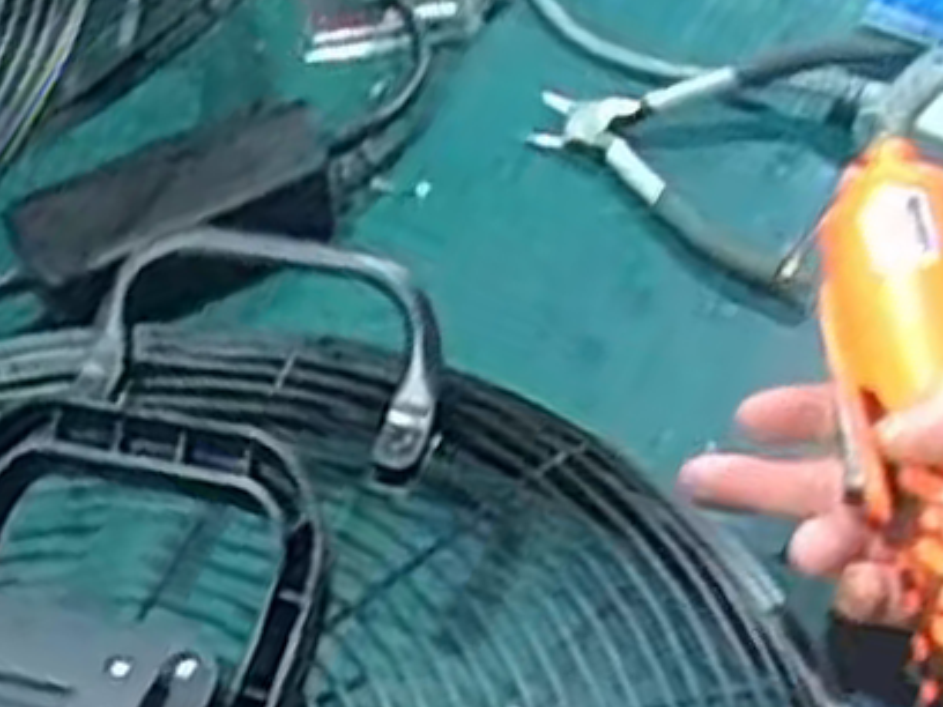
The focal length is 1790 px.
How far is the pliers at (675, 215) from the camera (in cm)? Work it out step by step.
Opposite edges: (544, 100), (811, 233)
True size parallel to the image plane ≈ 11.3 cm
Apparent size = √((811 - 544)² + (233 - 100)²) = 298 px
Distance = focal length × true size / apparent size = 1790 × 11.3 / 298 = 67.9 cm
